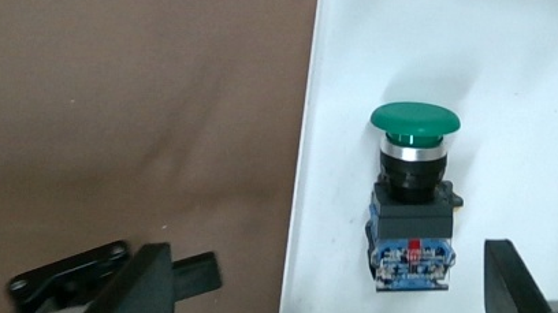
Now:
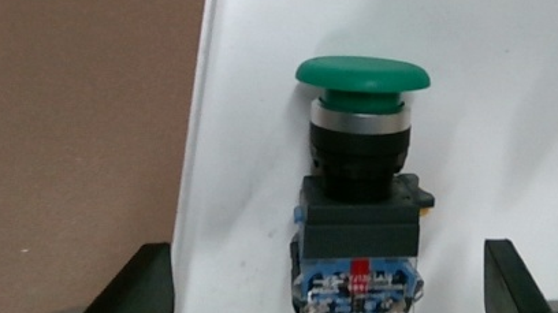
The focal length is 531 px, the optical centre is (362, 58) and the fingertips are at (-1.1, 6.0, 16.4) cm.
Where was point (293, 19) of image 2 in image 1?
[366, 77]
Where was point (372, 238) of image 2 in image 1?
[421, 227]
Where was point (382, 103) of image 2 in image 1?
[428, 140]
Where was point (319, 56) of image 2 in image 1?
[384, 104]
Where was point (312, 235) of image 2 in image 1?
[383, 225]
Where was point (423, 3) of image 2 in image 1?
[456, 62]
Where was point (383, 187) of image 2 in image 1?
[429, 193]
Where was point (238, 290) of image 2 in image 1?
[330, 257]
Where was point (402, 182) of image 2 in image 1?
[441, 187]
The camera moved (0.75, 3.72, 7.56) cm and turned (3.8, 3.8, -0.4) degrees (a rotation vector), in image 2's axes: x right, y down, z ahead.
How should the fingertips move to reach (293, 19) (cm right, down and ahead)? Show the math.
Same point in image 1: (366, 77)
Lens distortion: small
Without the rotation = (366, 77) rotated by (-3.8, -3.8, 0.4) degrees = (330, 112)
Disparity in y = 112 - 19 = 93 px
Pixels from centre = 112 - 58 = 54 px
Depth = (focal length * move down - pixels from centre * move ahead) / disparity = (531 * 3.72 - 54 * 7.56) / 93 = (1975.32 - 408.24) / 93 = 1567.08 / 93 = 16.9 cm
Right of the camera = (x - centre x) * depth / focal length = (293 - 362) * 16.9 / 531 = -2.2 cm
Down from the camera = (y - centre y) * depth / focal length = (19 - 58) * 16.9 / 531 = -1.2 cm
Offset = (right, down, depth) - fingertips = (-2.2, -1.2, 16.9) - (-1.1, 6.0, 16.4) = (-1.1, -7.2, 0.5) cm
Between the fingers? no
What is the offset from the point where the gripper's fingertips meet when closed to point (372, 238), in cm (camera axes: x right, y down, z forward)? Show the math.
Same point in image 1: (421, 227)
Lens distortion: small
Without the rotation = (421, 227) rotated by (-3.8, -3.8, 0.4) degrees = (385, 266)
Disparity in y = 266 - 238 = 28 px
Pixels from centre = 266 - 58 = 208 px
Depth = (focal length * move down - pixels from centre * move ahead) / disparity = (531 * 3.72 - 208 * 7.56) / 28 = (1975.32 - 1572.48) / 28 = 402.84 / 28 = 14.4 cm
Right of the camera = (x - centre x) * depth / focal length = (372 - 362) * 14.4 / 531 = 0.3 cm
Down from the camera = (y - centre y) * depth / focal length = (238 - 58) * 14.4 / 531 = 4.9 cm
Offset = (right, down, depth) - fingertips = (0.3, 4.9, 14.4) - (-1.1, 6.0, 16.4) = (1.4, -1.1, -2.0) cm
Between the fingers? maybe
